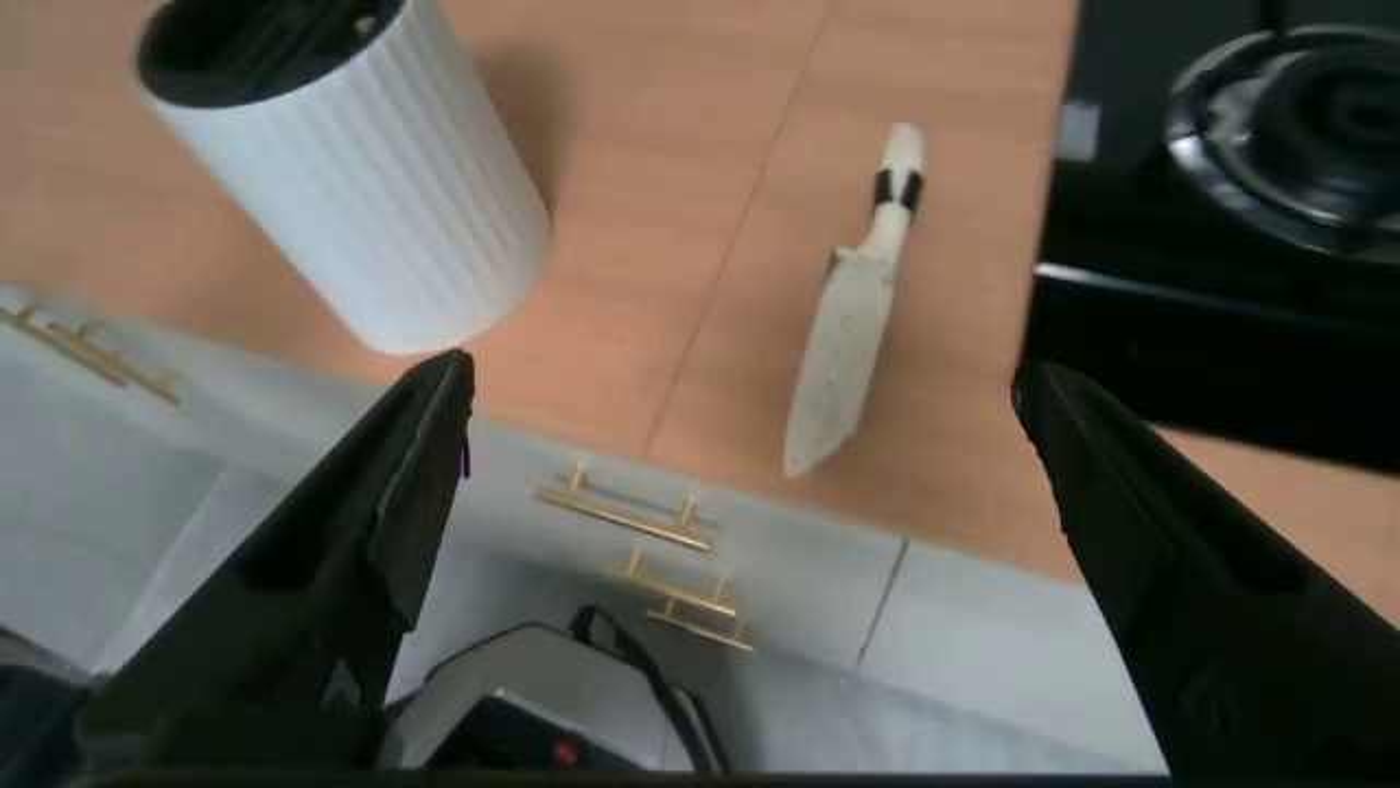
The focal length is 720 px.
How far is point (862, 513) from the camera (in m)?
0.397
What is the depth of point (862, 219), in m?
0.484
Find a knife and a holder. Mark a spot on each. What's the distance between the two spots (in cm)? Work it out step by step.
Knife: at (852, 329), depth: about 43.6 cm
Holder: at (351, 176), depth: about 33.2 cm
Difference in the image plane: about 26.4 cm
Depth difference = 43.6 - 33.2 = 10.4 cm
Straight-line distance = sqrt(difference in the image plane^2 + depth difference^2) = sqrt(26.4^2 + 10.4^2) = 28.4 cm
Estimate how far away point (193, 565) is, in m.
1.361
